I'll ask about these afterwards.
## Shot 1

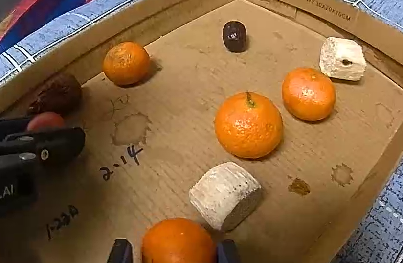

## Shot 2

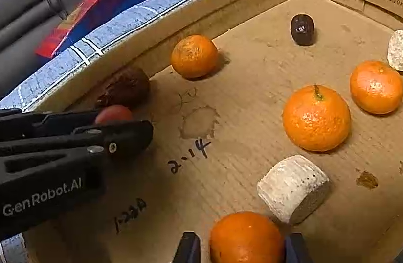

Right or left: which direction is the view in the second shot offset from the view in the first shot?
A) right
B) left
B
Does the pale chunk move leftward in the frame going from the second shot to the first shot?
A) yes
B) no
A
